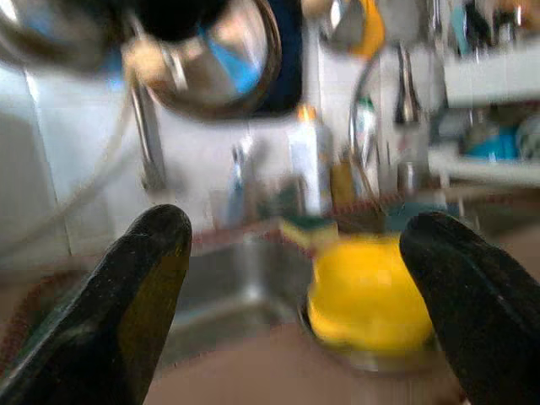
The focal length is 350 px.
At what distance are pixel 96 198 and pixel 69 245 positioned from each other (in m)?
0.096

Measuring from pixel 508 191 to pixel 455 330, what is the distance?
2.835 feet

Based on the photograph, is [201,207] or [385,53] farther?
[385,53]

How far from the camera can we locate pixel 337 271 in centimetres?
32.7

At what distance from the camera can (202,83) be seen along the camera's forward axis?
0.612m

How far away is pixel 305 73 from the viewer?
786 mm

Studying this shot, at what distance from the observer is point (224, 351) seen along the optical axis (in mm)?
318

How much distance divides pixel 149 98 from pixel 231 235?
0.300 m

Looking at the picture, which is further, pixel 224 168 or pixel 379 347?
pixel 224 168

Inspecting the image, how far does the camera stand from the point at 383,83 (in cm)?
89.7

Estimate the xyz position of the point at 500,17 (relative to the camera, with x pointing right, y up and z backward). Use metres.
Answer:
(0.501, 0.397, -0.741)

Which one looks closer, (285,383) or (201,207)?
(285,383)

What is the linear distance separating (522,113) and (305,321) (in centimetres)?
84.6

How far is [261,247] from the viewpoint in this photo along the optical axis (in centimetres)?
66.2

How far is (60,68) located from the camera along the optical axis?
20.05 inches

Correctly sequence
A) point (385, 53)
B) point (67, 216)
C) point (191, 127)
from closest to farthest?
point (67, 216)
point (191, 127)
point (385, 53)

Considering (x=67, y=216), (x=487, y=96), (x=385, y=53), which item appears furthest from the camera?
(x=385, y=53)

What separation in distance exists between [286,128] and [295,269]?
337 mm

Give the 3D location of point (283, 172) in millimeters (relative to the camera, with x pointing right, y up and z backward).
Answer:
(29, 62, -788)

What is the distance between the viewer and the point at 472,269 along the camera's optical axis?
0.071 m

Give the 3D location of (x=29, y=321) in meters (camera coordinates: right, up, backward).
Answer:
(-0.301, -0.153, -0.421)

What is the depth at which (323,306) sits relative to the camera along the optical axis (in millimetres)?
273

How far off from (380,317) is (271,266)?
0.399 meters
